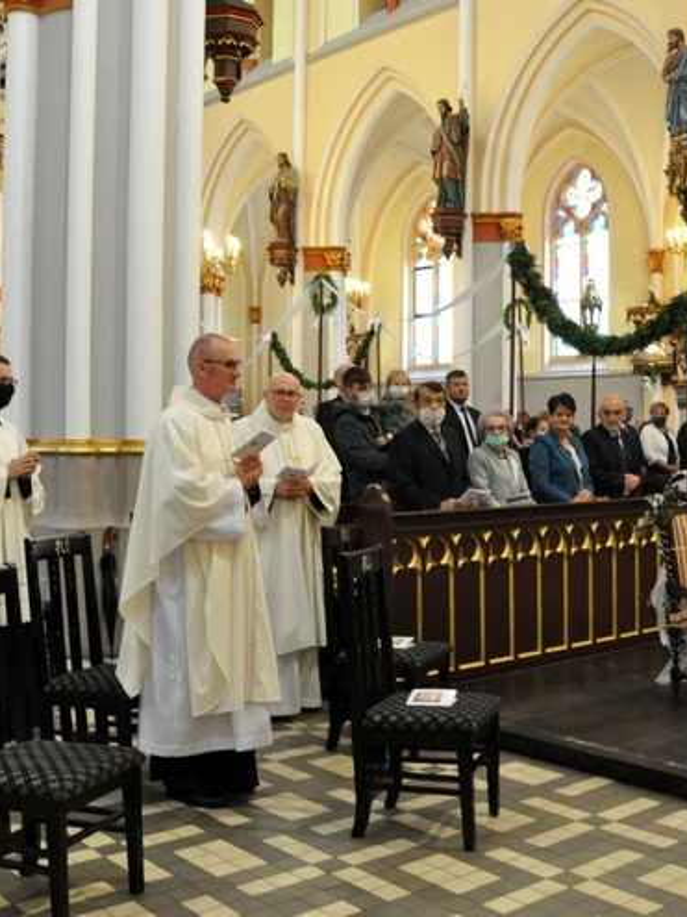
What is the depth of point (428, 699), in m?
4.066
